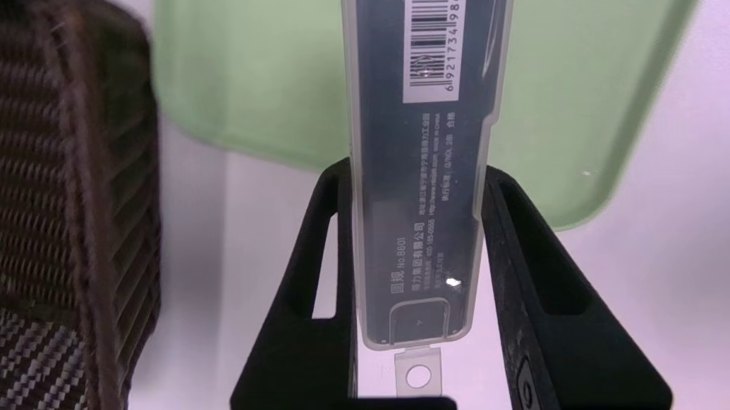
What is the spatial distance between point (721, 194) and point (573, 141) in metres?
0.082

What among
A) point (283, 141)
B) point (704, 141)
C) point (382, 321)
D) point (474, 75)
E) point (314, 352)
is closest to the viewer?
point (314, 352)

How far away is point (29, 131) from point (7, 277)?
5.15 inches

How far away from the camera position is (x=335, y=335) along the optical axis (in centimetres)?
8.9

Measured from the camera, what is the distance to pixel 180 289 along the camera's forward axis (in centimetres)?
34.9

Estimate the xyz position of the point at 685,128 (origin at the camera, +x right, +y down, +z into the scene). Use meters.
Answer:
(0.164, -0.039, 0.223)

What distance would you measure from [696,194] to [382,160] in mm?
202

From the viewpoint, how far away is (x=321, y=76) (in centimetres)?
25.9

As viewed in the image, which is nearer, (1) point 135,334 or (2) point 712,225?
(2) point 712,225

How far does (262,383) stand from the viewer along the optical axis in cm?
8.0

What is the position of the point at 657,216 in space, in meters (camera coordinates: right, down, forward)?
(0.161, 0.006, 0.243)

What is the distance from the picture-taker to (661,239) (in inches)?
9.73

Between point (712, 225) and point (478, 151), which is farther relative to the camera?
point (712, 225)

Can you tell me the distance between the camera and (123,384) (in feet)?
0.899

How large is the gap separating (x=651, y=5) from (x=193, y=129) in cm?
26.0

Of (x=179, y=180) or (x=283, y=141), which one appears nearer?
(x=283, y=141)

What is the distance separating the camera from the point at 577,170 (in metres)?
0.243

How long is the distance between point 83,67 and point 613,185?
0.256 meters

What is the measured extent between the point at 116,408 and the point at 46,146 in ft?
0.582

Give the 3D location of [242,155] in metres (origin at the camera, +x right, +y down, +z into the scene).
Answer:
(-0.078, -0.032, 0.294)

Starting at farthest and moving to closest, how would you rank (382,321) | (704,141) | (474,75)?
(704,141) → (382,321) → (474,75)

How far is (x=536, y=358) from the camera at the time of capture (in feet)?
0.281

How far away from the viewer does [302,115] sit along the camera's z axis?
0.271 m
